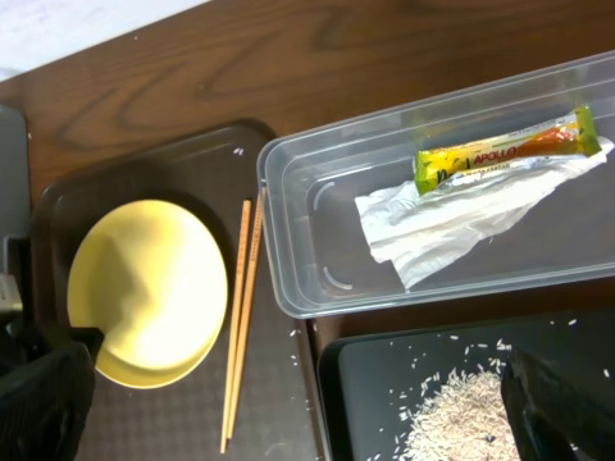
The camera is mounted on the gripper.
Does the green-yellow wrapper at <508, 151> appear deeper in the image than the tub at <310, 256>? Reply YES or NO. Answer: NO
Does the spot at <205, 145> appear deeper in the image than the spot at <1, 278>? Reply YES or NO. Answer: YES
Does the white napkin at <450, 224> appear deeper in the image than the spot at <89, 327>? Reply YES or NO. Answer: NO
